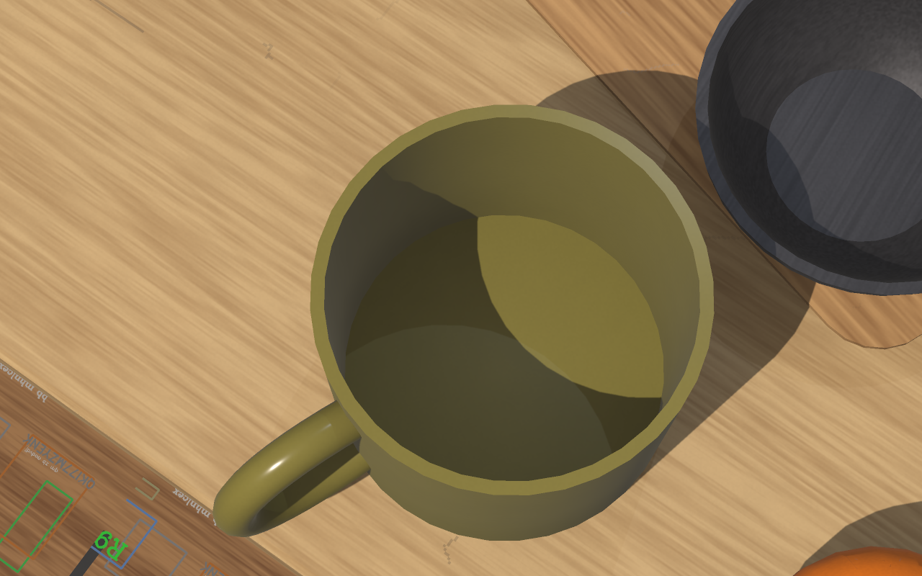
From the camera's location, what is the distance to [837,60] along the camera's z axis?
19.16 inches

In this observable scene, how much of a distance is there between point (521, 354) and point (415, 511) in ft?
0.159

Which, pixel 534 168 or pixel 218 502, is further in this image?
pixel 534 168

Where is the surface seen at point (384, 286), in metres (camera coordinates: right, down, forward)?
(-0.020, 0.000, 0.475)

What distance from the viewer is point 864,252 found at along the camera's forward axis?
18.59 inches

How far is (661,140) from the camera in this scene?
48.7cm

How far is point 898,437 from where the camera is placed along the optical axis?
469 millimetres

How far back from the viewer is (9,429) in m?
1.393

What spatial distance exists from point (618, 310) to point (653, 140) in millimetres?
48

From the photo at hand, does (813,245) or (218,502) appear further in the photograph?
(813,245)

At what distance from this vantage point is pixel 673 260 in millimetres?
424

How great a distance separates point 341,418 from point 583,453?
0.085m

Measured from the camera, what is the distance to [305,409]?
47.1 cm

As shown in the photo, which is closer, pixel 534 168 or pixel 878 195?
pixel 534 168

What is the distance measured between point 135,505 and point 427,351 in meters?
0.948

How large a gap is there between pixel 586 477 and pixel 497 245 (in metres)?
0.104

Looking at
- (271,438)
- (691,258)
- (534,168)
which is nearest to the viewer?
(691,258)

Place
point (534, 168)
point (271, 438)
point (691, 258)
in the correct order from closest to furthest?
point (691, 258) → point (534, 168) → point (271, 438)

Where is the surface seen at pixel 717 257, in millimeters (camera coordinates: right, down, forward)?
(66, -8, 481)

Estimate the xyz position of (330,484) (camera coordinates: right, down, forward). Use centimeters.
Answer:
(-3.1, 4.7, 44.3)

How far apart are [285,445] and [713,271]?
0.448 feet

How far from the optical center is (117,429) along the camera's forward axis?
18.49 inches

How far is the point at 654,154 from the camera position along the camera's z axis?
488 millimetres
